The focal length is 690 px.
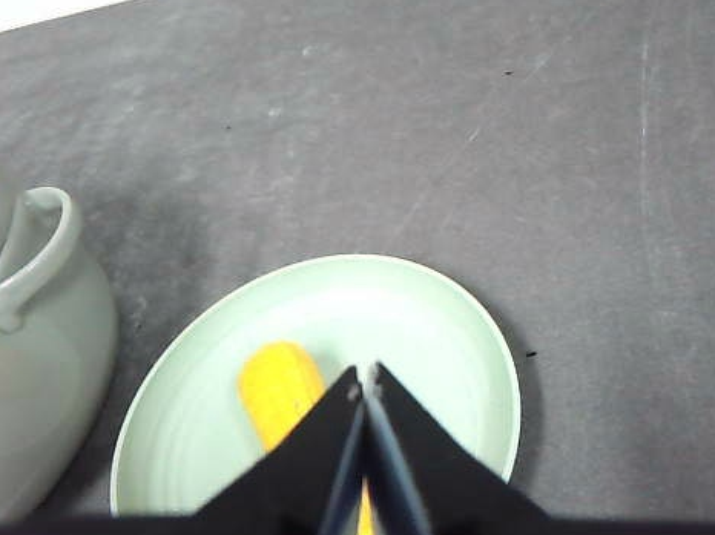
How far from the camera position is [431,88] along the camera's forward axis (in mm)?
522

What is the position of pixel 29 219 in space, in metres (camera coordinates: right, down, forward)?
(-0.161, -0.024, 0.343)

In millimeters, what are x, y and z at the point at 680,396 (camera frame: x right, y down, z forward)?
(145, 58, 312)

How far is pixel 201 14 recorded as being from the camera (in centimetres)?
72.3

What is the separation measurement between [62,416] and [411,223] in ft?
0.735

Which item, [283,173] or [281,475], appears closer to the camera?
[281,475]

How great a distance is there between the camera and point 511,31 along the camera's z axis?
1.774ft

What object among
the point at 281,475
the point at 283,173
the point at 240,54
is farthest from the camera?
the point at 240,54

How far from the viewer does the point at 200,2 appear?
74.7cm

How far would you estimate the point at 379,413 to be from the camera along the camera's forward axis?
109 mm

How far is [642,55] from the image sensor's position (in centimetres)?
47.4

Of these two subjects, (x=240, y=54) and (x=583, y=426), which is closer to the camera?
(x=583, y=426)

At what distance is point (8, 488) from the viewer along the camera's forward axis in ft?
1.078

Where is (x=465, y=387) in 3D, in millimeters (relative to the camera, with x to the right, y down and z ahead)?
(53, 59, 339)

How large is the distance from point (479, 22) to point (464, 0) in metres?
0.042

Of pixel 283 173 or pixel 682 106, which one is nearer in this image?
pixel 682 106

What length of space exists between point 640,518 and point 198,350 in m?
0.236

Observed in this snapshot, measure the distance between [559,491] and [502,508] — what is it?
0.239 meters

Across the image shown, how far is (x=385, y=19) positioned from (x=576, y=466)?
0.440 metres

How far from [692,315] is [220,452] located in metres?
0.244

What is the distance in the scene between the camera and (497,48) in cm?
53.1

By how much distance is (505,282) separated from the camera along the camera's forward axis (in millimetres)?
382

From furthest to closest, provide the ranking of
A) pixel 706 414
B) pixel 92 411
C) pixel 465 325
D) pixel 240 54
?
pixel 240 54
pixel 92 411
pixel 465 325
pixel 706 414
